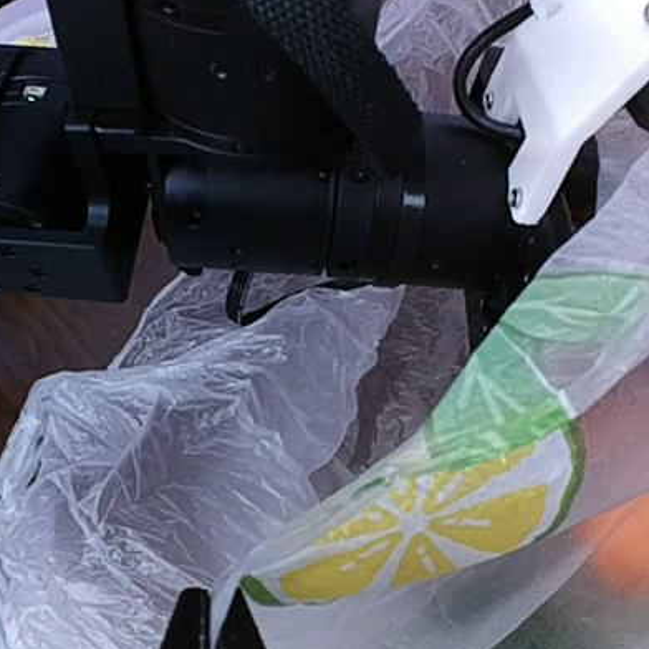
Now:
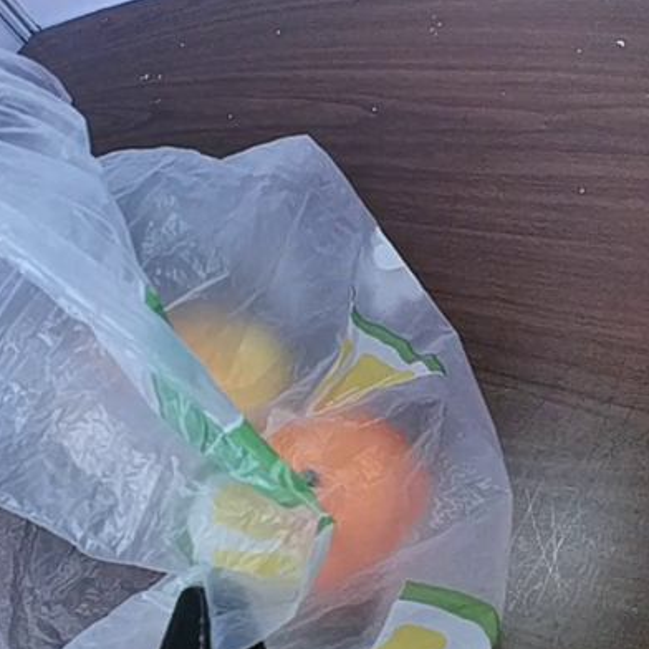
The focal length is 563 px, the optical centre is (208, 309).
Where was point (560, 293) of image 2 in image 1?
out of view
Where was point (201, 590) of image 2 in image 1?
on the gripper
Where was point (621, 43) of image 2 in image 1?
out of view
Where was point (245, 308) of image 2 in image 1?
hidden
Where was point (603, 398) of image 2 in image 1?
out of view
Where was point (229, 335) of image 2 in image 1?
hidden
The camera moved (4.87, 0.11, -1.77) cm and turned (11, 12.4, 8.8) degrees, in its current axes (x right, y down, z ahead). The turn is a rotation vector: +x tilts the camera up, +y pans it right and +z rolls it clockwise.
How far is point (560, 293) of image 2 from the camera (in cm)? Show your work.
Same point in image 1: out of view, so can't triangulate
Depth by eye ≈ 23.1 cm
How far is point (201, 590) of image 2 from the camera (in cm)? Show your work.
Same point in image 1: it moves with the camera, so can't triangulate
Depth by eye ≈ 8.6 cm
